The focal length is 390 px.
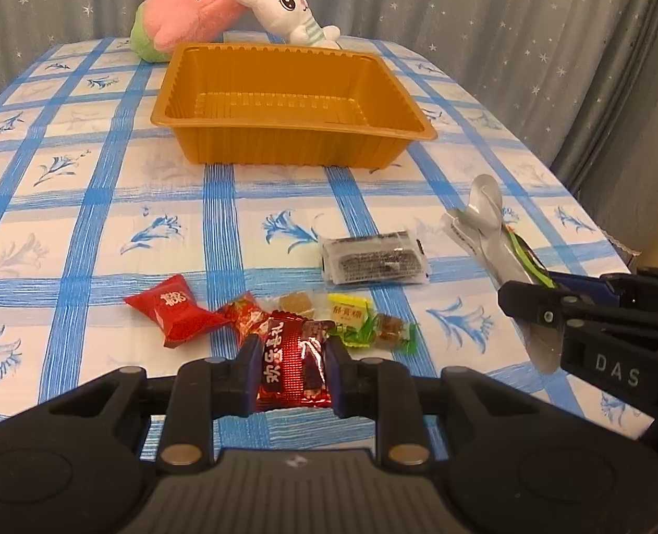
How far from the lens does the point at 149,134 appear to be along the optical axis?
0.379 metres

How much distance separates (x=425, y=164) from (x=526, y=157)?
0.202 meters

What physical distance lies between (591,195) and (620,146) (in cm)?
23.2

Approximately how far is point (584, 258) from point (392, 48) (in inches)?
24.42

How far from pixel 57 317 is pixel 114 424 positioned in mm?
215

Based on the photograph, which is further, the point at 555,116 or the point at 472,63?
the point at 555,116

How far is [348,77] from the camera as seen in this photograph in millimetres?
479

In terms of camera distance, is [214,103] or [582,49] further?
[582,49]

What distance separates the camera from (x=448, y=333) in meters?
0.279

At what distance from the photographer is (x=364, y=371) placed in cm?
10.3

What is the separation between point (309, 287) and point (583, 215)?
1.292 feet

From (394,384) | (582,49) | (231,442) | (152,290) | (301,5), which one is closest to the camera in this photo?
(394,384)

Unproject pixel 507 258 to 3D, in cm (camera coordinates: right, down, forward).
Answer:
(9.4, -0.4, 18.8)

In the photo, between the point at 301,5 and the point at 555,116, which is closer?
the point at 301,5

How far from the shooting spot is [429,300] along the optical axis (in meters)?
0.298

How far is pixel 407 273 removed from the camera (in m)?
0.292

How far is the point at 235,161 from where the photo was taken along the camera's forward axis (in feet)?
1.187

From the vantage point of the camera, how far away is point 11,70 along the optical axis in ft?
1.923

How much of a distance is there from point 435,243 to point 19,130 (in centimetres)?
49.7

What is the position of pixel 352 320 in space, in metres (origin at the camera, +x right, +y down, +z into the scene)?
(0.016, 0.036, 0.259)

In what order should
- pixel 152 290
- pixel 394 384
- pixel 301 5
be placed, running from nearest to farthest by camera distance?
pixel 394 384, pixel 152 290, pixel 301 5

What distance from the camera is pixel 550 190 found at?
45.7cm

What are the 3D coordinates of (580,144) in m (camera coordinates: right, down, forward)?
(0.945, -0.438, 1.174)
